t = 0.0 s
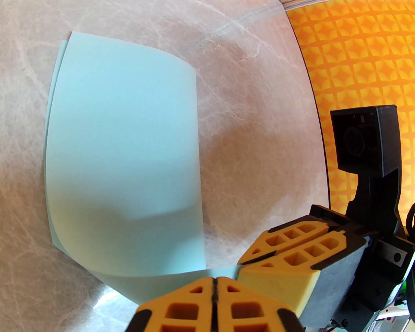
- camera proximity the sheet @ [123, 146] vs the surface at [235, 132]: the sheet @ [123, 146]
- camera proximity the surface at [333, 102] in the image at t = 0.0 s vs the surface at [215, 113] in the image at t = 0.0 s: the surface at [215, 113] in the image at t = 0.0 s
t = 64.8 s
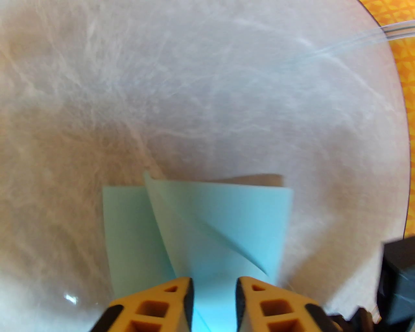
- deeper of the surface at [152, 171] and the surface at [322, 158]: the surface at [322, 158]
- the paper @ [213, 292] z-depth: 10.6 centimetres
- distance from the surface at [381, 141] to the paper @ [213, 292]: 26.8 centimetres
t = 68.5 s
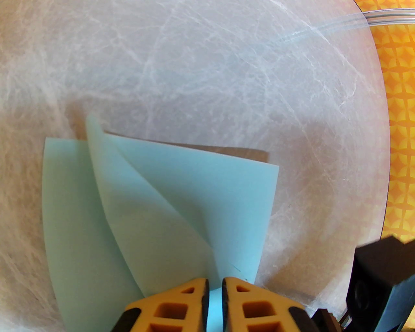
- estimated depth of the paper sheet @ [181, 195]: 8.1 centimetres
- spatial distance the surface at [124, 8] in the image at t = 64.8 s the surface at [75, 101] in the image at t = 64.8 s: 5.5 centimetres
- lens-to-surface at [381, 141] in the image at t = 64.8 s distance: 21.1 centimetres
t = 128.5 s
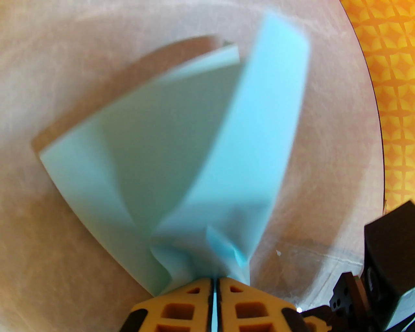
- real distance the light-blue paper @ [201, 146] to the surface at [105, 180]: 3.8 centimetres
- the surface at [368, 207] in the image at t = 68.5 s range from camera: 25.6 centimetres
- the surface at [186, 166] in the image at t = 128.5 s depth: 8.1 centimetres
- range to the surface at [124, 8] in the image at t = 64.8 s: 7.8 centimetres
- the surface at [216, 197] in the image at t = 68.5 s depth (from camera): 9.0 centimetres
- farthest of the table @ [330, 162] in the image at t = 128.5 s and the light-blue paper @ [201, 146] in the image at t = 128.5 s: the table
